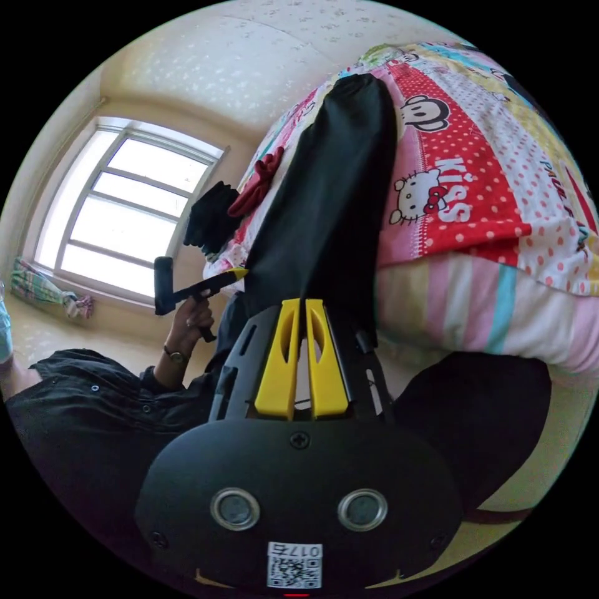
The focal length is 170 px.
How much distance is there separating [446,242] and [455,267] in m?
0.022

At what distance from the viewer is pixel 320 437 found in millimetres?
45

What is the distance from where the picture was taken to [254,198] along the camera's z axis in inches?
20.45

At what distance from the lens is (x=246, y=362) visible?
0.076 meters

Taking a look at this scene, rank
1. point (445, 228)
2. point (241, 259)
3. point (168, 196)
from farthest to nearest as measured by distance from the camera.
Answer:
1. point (168, 196)
2. point (241, 259)
3. point (445, 228)

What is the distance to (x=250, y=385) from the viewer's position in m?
0.066

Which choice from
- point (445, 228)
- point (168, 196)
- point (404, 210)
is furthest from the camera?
point (168, 196)

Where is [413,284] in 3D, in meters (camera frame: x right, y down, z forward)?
(0.104, -0.020, 0.142)

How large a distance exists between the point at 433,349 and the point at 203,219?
83.5 centimetres

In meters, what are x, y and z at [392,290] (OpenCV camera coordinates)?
(0.092, -0.016, 0.161)

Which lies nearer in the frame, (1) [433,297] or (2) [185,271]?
(1) [433,297]

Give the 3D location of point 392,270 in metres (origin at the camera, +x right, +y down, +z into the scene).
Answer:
(0.090, -0.035, 0.156)

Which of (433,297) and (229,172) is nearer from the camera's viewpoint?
(433,297)

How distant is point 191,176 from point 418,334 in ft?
6.974

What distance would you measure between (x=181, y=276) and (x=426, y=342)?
66.63 inches

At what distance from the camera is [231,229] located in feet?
2.200

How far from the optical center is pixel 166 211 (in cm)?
120.0

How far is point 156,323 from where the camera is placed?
120.7 centimetres

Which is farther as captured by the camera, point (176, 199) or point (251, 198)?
point (176, 199)

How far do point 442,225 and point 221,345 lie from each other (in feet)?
1.654

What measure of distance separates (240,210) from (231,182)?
3.979 ft

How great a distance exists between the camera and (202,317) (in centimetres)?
31.4

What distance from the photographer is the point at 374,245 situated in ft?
0.554
